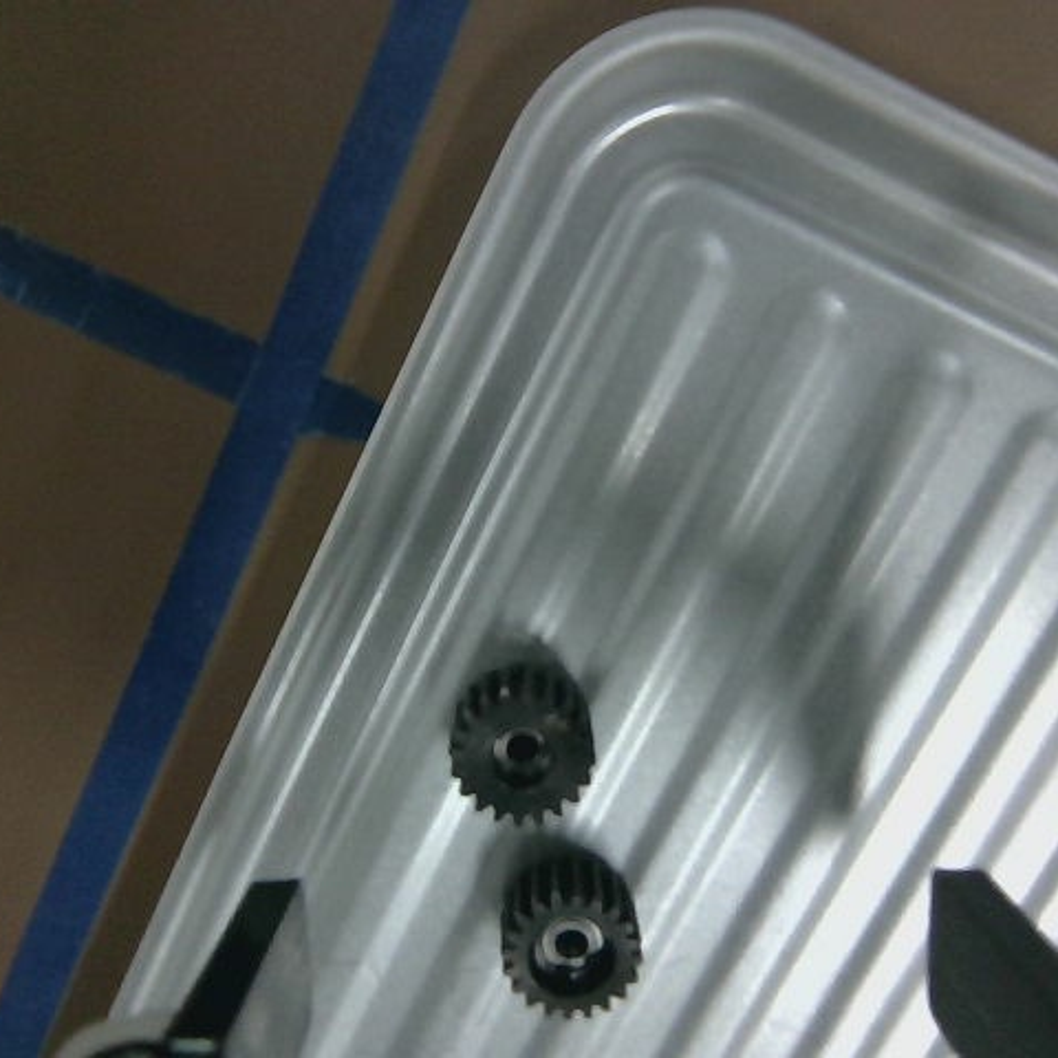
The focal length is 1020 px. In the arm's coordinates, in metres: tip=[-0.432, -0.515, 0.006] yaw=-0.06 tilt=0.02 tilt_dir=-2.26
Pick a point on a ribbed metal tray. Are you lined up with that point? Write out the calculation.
Ribbed metal tray: pixel (807, 408)
Where the gripper would land: (613, 905)
Offset right in the image ≈ 0.029 m
Offset up in the image ≈ 0.077 m
Image right, in the arm's axes = (cos(yaw), sin(yaw)) = (cos(-0.06), sin(-0.06)) = (0.998, -0.060)
Image up, in the arm's axes = (-sin(yaw), cos(yaw)) = (0.060, 0.998)
Move = offset right × image right + offset up × image up = 0.029 × (0.998, -0.060) + 0.077 × (0.060, 0.998) = (0.034, 0.075) m
New position = tip + move = (-0.432, -0.515) + (0.034, 0.075) = (-0.398, -0.440) m
Distance to move = √(0.034² + 0.075²) = 0.082 m
Lined up (within 0.02 m)? 0.082 ≥ 0.02, so no
